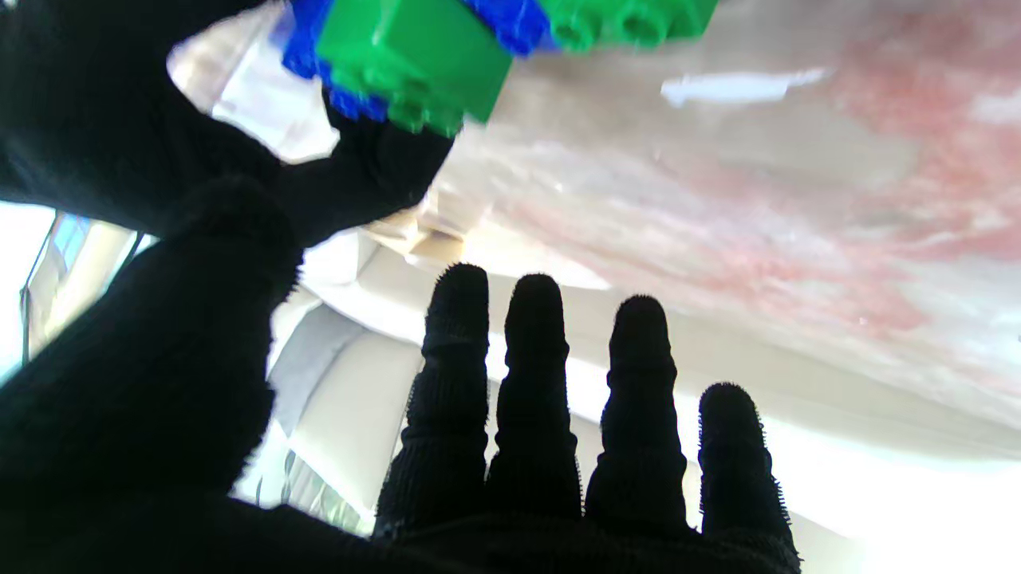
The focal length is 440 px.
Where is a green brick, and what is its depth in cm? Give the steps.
Location: (593, 22)
Edge pixels: (552, 26), (707, 26)
Apparent size = 707 − 552 = 155 px
Real size ≈ 3.0 cm
Distance from the camera = focal length × real size ÷ apparent size = 440 × 3.0 ÷ 155 = 8.5 cm
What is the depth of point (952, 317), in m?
0.20
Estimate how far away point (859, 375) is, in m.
0.35
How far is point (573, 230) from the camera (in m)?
0.33
